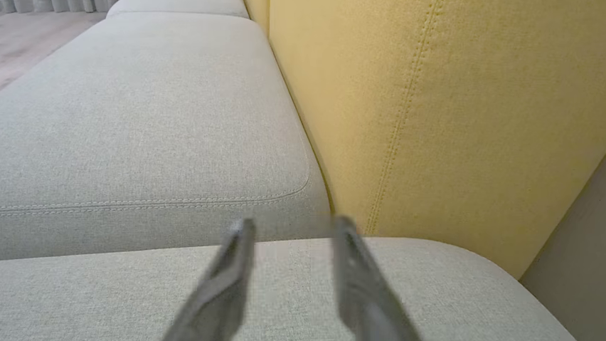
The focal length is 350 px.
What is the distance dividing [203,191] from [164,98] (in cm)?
22.1

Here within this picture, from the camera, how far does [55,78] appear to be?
1.977 feet

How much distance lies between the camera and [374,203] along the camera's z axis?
42.7 centimetres

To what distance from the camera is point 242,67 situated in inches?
29.74

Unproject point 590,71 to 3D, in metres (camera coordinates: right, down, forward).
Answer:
(0.274, -0.094, 0.344)

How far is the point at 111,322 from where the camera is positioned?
0.217m

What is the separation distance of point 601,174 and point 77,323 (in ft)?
1.898

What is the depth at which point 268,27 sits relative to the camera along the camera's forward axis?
131.3cm

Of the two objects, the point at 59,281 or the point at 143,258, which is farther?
the point at 143,258

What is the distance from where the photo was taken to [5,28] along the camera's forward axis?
236.6 cm

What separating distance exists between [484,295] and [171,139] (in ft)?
1.294

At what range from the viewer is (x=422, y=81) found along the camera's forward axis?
34.2 cm

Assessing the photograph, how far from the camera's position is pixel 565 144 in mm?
386

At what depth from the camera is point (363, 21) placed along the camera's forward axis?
0.406 metres

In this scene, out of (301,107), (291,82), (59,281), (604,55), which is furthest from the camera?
(291,82)

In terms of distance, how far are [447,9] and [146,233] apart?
374mm

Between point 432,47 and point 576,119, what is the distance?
0.181 metres

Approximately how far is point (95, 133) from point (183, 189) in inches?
6.26

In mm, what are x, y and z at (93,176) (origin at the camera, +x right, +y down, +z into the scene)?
(-244, 7, 397)

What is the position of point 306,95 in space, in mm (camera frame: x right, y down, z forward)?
(5, -134, 647)

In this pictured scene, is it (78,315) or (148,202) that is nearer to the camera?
(78,315)

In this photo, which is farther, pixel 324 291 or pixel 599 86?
pixel 599 86

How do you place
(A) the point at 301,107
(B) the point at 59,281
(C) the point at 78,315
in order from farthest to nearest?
(A) the point at 301,107, (B) the point at 59,281, (C) the point at 78,315
